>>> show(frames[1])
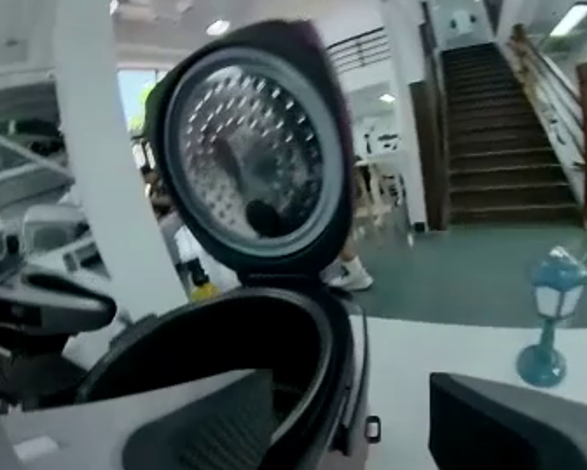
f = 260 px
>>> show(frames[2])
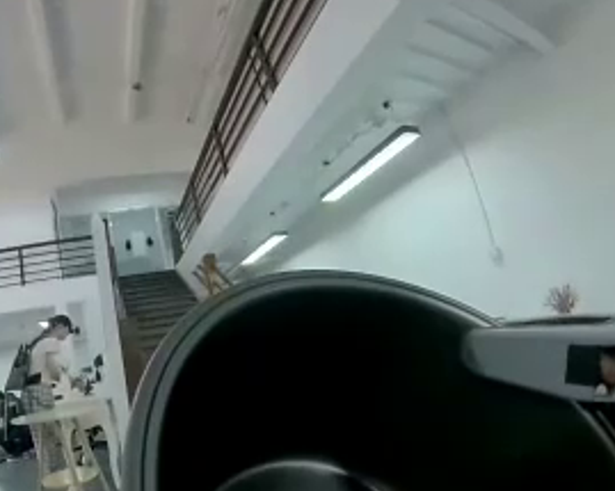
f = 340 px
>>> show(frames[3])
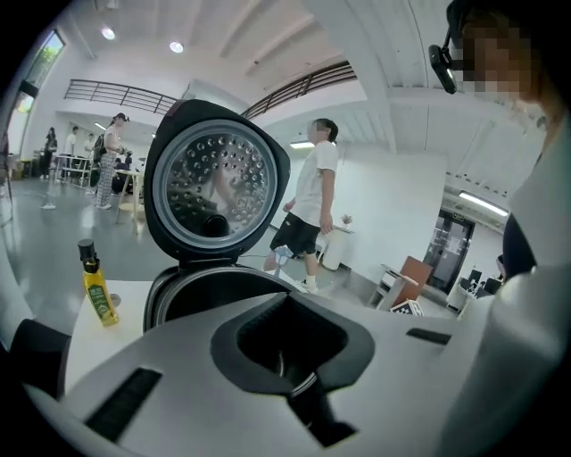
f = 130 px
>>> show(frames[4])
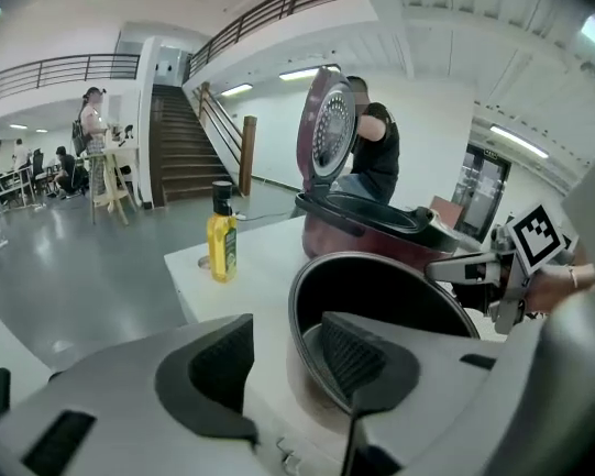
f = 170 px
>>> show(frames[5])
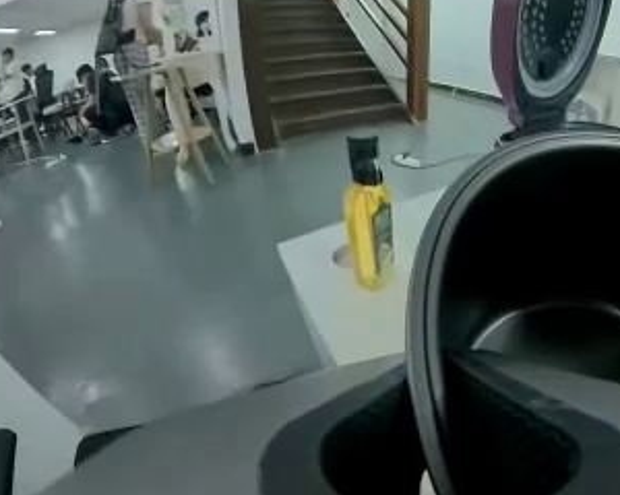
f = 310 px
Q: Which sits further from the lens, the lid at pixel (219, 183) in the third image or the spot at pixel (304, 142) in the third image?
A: The spot at pixel (304, 142) in the third image is deeper.
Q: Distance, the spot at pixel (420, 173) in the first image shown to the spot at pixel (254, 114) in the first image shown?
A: roughly 2.19 m
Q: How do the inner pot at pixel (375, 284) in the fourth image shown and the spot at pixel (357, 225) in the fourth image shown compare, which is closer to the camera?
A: Looks like the inner pot at pixel (375, 284) in the fourth image shown.
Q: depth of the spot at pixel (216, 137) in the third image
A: Approximately 0.17 m.
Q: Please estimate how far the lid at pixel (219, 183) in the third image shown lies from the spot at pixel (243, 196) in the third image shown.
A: The distance is about 0.06 m.
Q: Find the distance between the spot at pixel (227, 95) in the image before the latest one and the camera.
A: It's roughly 3.41 m from the lens.
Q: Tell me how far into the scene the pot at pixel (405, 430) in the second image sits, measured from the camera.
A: Depth: 0.18 m.
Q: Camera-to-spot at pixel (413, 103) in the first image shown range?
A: 1.91 m or so.
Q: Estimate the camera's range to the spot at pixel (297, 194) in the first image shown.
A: Around 0.27 m.
